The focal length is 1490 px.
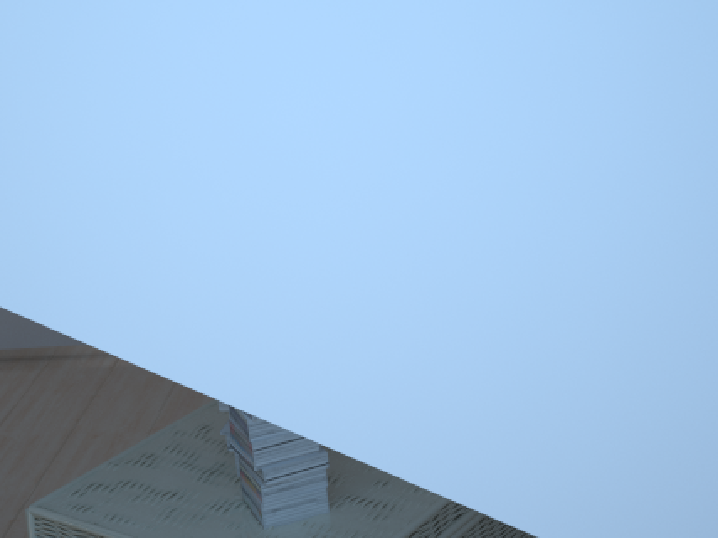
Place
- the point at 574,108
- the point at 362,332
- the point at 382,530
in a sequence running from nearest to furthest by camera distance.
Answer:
1. the point at 574,108
2. the point at 362,332
3. the point at 382,530

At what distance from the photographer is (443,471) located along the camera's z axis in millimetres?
415

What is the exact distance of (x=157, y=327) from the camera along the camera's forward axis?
41 cm

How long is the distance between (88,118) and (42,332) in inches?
191

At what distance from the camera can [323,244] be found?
397 mm

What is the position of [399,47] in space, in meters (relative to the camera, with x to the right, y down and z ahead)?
(0.01, -0.06, 0.38)

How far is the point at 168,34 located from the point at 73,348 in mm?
4858

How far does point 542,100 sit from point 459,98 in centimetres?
2

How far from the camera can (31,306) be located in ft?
1.35

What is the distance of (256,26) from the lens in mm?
379

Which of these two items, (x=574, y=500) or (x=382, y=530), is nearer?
(x=574, y=500)

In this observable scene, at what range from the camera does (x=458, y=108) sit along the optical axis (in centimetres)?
38

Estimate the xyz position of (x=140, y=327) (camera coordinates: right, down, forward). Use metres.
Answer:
(-0.06, 0.02, 0.41)

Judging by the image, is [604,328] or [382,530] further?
[382,530]

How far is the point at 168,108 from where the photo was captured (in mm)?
389

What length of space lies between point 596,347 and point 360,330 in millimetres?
63

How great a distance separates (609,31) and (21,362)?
494 centimetres

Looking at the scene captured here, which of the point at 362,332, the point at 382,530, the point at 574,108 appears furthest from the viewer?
the point at 382,530

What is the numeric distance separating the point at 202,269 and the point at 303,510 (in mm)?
2435

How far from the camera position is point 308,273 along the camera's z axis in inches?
15.7

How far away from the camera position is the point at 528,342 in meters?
0.40

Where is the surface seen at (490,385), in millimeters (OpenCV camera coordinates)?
(35, 31, 405)

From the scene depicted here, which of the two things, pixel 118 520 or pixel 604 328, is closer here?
pixel 604 328
